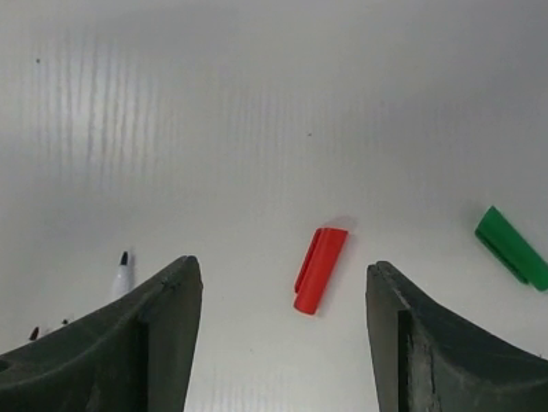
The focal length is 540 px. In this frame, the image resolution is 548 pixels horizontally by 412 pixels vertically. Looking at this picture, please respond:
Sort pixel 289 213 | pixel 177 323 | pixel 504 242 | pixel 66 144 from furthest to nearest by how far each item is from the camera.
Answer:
pixel 66 144
pixel 289 213
pixel 504 242
pixel 177 323

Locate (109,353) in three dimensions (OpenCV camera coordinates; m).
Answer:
(-0.024, 0.022, 0.081)

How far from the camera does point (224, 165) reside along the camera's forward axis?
0.864 feet

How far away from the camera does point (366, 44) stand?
0.253m

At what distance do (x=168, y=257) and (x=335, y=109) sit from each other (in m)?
0.108

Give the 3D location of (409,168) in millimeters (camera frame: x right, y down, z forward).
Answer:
(63, -17, 246)

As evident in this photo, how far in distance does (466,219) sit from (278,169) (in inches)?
3.54

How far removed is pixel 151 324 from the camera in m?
0.098

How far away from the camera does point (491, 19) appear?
242mm

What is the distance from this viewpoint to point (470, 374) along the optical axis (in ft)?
0.233

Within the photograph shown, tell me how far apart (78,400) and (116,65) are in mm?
235

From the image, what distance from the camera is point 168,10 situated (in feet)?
0.899

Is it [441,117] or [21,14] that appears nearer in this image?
[441,117]

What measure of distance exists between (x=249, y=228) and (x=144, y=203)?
5.4cm

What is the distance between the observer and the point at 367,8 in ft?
0.834

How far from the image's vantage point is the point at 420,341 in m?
0.092

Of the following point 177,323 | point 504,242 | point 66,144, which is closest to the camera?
point 177,323

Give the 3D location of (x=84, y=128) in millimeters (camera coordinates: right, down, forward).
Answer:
(-96, -39, 279)

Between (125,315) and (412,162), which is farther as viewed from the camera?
(412,162)

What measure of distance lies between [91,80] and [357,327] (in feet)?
0.594

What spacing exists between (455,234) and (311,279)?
0.068 metres

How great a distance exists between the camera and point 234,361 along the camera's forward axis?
257 mm
